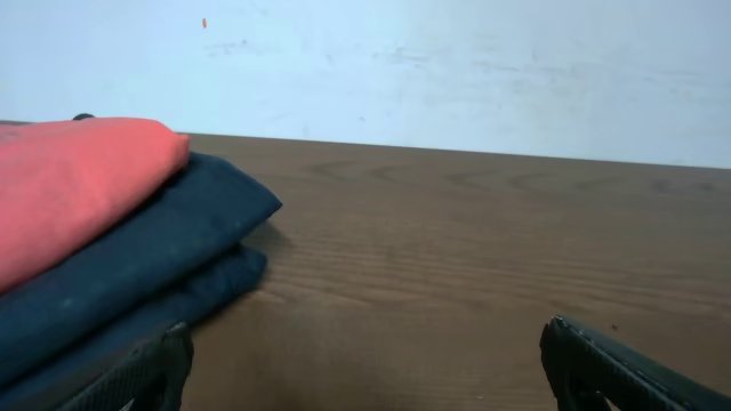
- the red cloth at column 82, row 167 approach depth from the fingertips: 15.2 centimetres.
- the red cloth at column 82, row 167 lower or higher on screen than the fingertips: Higher.
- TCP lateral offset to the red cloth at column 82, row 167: 18.4 centimetres to the left.
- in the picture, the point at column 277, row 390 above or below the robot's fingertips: Below.
